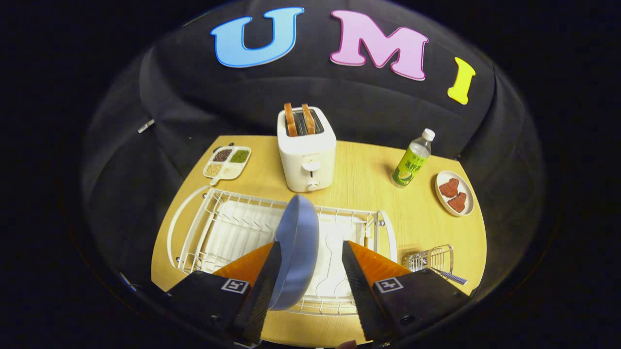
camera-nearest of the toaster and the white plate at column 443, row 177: The toaster.
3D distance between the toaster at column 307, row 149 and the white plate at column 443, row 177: 50cm.
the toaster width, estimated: 11cm.
